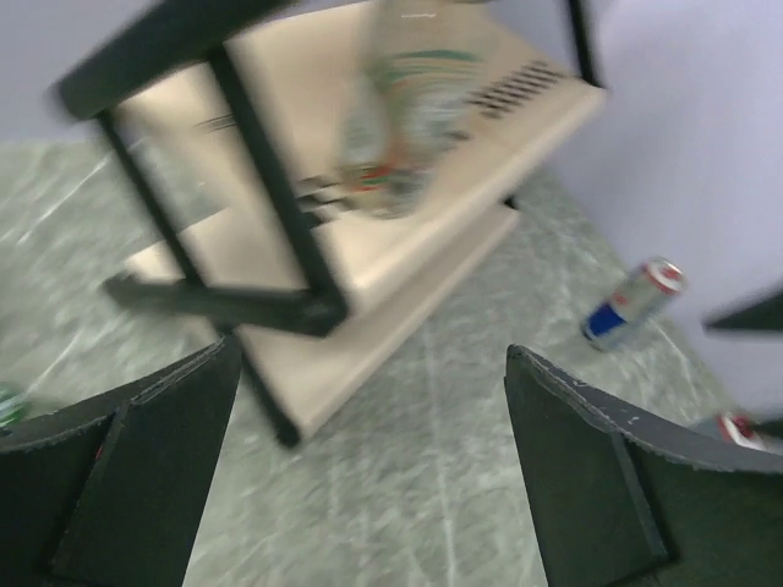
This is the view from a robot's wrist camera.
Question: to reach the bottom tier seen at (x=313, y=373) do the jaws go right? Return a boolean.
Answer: False

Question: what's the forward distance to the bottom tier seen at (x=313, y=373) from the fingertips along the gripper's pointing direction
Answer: About 5.9 in

